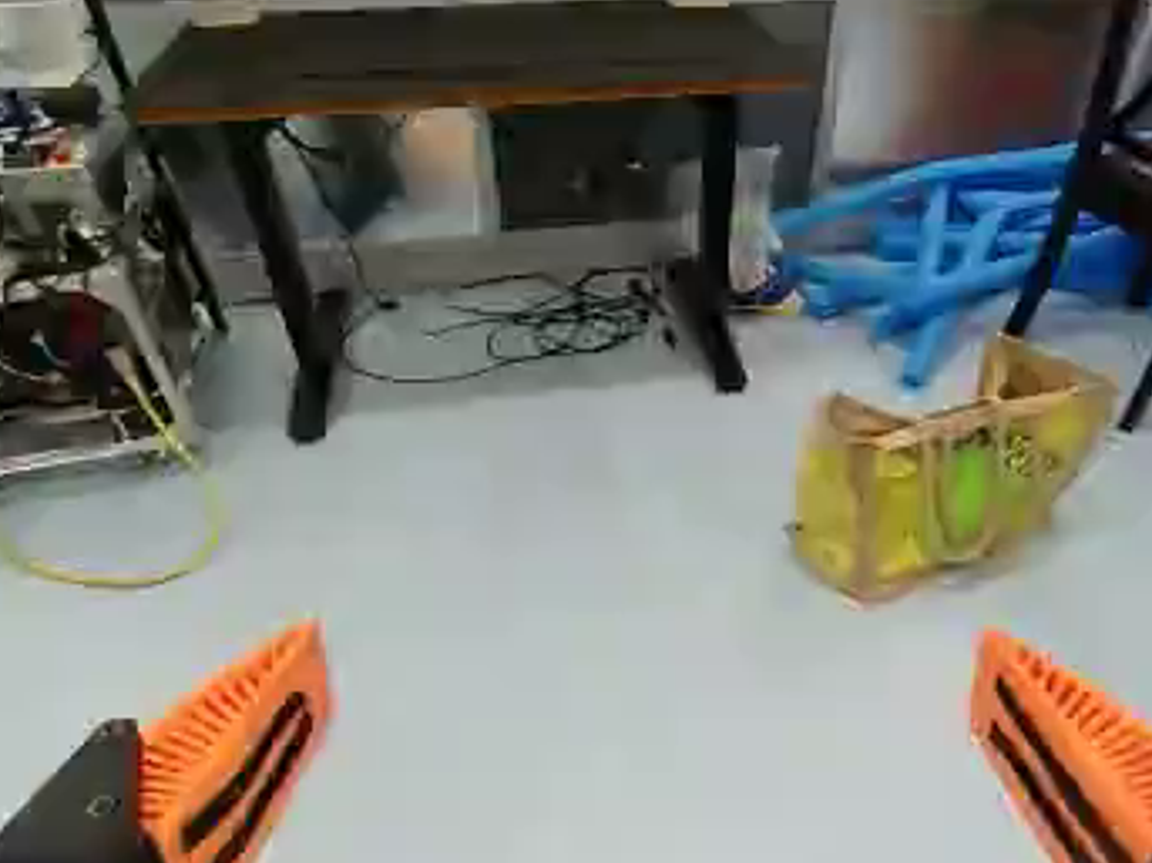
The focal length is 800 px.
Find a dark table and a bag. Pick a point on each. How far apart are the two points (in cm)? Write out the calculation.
Dark table: at (458, 62), depth ≈ 138.0 cm
Bag: at (952, 478), depth ≈ 127.2 cm
Difference across the image ≈ 108.8 cm
Depth difference = 138.0 - 127.2 = 10.8 cm
Distance = √(difference across the image² + depth difference²) = √(108.8² + 10.8²) = 109.3 cm
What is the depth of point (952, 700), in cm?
117.8
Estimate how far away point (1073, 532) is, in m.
1.450
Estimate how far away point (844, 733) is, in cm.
114.2
